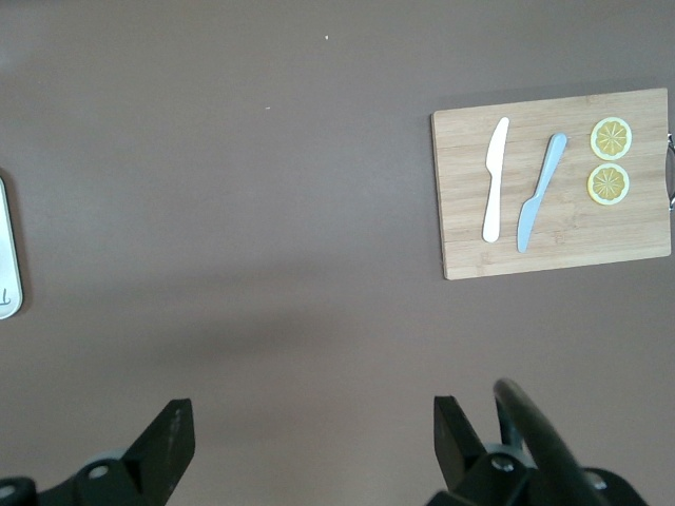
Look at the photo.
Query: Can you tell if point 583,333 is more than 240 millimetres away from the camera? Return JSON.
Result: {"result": true}
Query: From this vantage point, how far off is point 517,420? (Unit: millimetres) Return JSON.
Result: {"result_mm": 134}
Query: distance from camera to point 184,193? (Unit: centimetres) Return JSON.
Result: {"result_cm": 58.1}
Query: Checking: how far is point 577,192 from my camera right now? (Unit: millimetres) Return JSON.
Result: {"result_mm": 572}
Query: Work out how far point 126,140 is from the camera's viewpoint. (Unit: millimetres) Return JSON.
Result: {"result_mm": 573}
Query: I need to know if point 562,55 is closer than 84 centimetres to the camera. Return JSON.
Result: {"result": true}
